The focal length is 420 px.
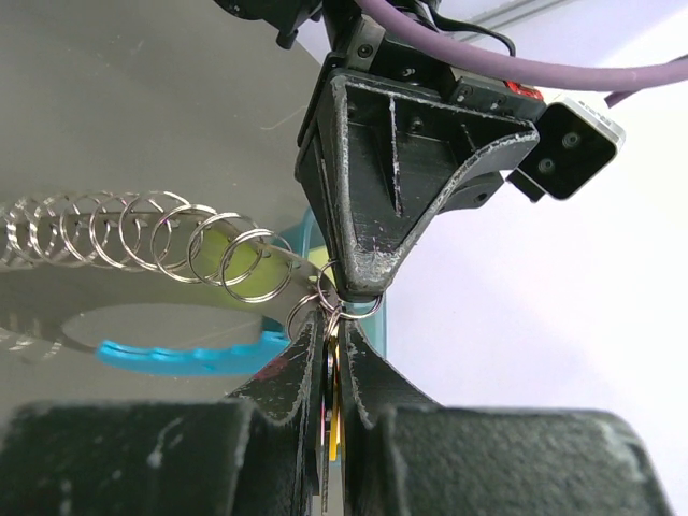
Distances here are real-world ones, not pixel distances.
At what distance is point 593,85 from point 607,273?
23.32 inches

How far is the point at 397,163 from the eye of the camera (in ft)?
0.524

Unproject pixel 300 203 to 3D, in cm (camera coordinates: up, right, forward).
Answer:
(9.9, -7.4, 71.9)

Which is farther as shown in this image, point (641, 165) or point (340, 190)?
point (641, 165)

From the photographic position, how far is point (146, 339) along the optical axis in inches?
17.02

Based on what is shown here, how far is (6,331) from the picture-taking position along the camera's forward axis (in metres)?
0.329

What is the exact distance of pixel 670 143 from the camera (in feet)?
2.088

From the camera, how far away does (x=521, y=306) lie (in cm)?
70.3

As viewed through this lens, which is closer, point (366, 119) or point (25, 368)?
point (366, 119)

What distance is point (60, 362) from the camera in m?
0.359

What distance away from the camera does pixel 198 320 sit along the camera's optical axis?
0.493m

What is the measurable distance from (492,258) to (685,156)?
0.314m

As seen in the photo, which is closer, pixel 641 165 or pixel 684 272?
pixel 684 272

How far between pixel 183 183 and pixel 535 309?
569 mm

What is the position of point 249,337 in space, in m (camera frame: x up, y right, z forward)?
(-0.101, -0.126, 0.564)

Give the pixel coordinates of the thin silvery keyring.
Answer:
[353, 307]

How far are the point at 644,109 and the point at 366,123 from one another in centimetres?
70.4

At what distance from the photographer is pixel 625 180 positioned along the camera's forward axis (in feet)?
2.164
